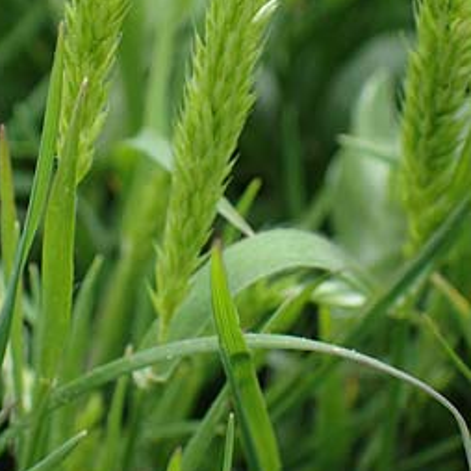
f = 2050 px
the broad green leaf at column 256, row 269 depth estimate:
27cm
